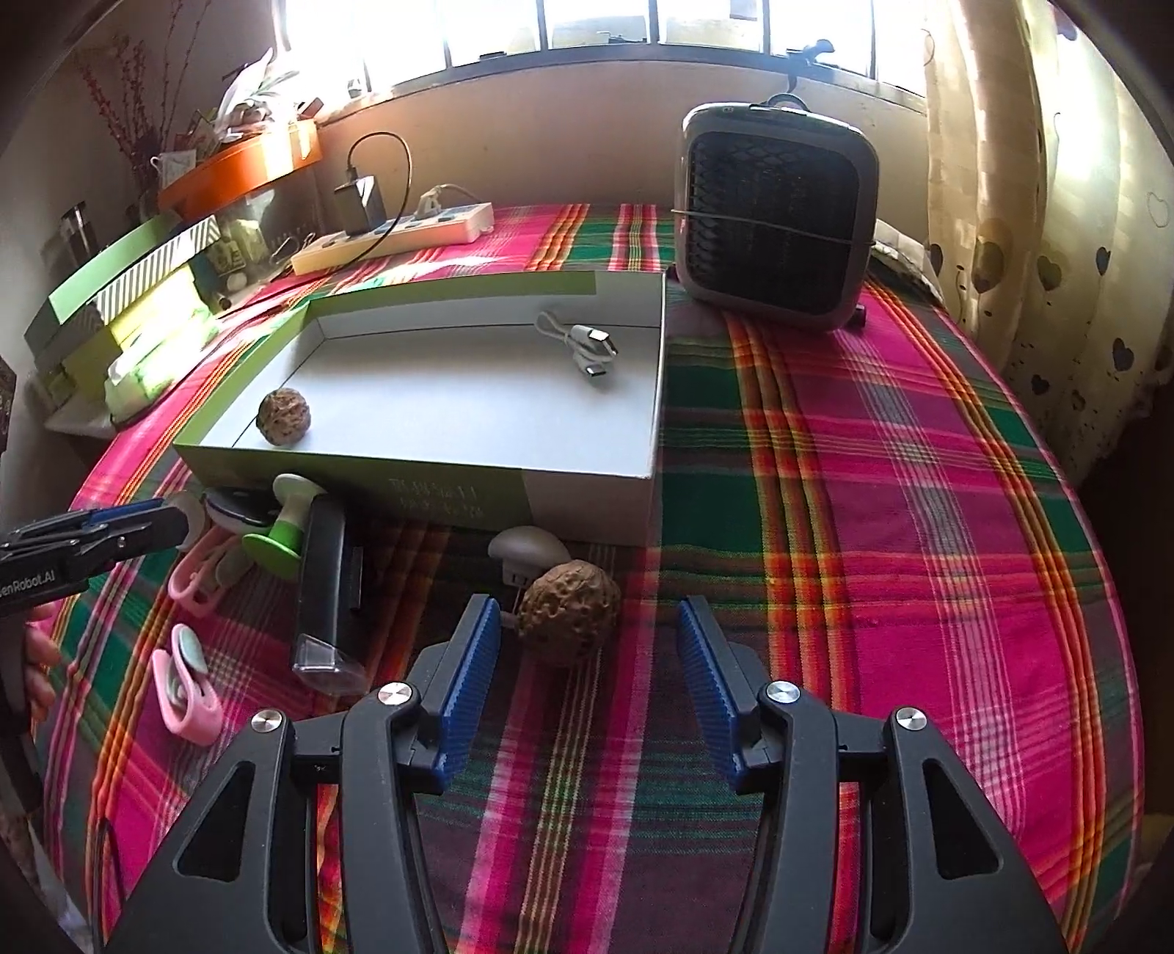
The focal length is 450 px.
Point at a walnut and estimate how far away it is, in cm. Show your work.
Location: (569, 610)
Edges: (530, 651), (607, 574)
Apparent span = √((607 - 530)² + (651 - 574)²) = 109 px
True span ≈ 2.9 cm
Distance from the camera = focal length · true span / apparent span = 450 · 2.9 / 109 = 12.0 cm
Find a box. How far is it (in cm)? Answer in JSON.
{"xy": [446, 412], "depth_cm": 20.7}
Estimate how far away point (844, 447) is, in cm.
17.7
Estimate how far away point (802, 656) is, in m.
0.122
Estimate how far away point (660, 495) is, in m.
0.167
